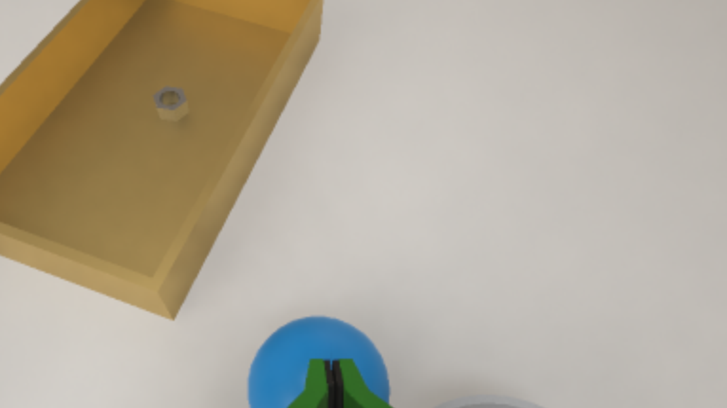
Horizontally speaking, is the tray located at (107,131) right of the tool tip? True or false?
False
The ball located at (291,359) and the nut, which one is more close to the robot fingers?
The ball
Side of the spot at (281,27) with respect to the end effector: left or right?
Left
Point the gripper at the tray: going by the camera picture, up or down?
Up
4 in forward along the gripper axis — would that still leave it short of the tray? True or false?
True
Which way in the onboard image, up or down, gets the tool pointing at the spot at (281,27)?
Up
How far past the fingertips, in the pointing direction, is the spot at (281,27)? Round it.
7 in
